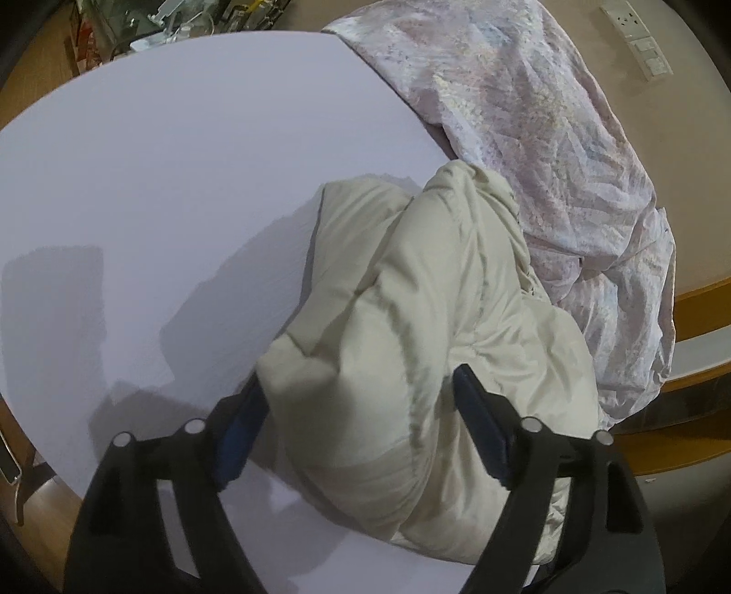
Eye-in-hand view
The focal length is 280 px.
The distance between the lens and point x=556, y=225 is 34 centimeters.
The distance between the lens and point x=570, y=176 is 30 centimeters.
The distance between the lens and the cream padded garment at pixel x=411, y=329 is 8 centimeters.
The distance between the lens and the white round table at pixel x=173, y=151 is 12 centimeters.
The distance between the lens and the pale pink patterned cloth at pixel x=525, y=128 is 28 centimeters.
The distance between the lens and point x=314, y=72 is 21 centimeters.
